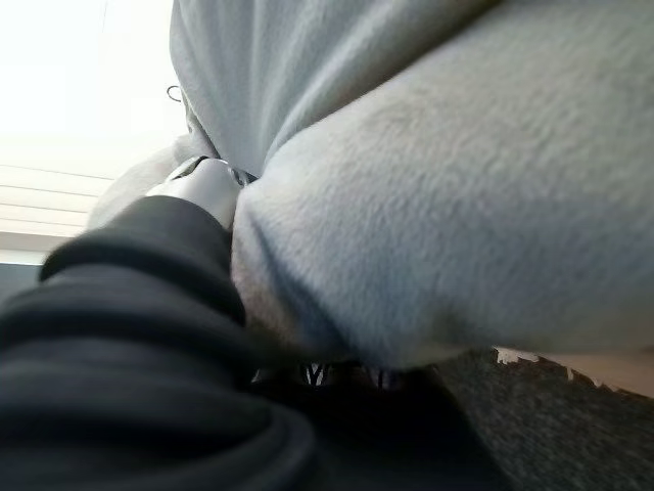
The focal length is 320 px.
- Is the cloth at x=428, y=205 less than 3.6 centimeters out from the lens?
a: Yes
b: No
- b: No
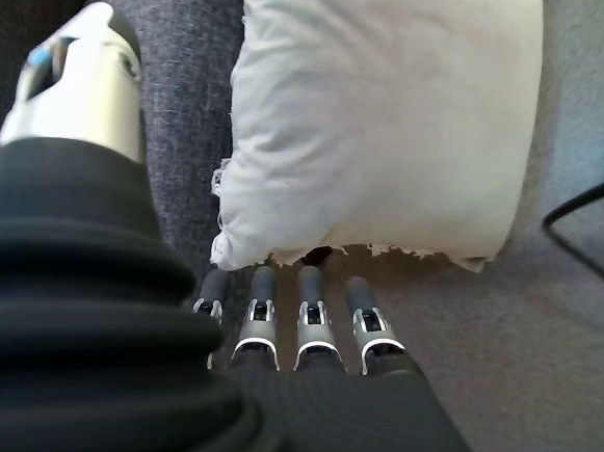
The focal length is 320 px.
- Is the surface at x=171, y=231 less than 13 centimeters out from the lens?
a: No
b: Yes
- a: No
